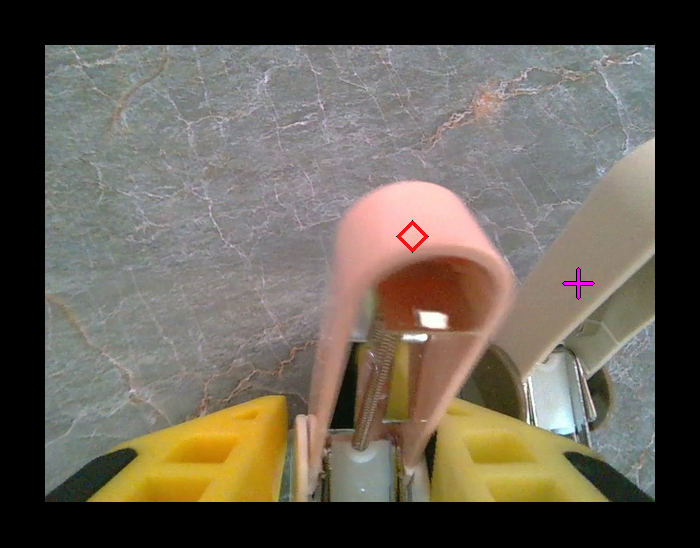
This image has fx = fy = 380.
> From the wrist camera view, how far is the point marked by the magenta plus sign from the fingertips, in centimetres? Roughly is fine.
Measured from the fingertips, the point marked by the magenta plus sign is 6 centimetres away.
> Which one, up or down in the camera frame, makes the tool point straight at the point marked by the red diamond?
To be aimed dead at the point marked by the red diamond, I should move in my camera view up.
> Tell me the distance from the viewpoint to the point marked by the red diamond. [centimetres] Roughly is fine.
The point marked by the red diamond is at a depth of 4 centimetres.
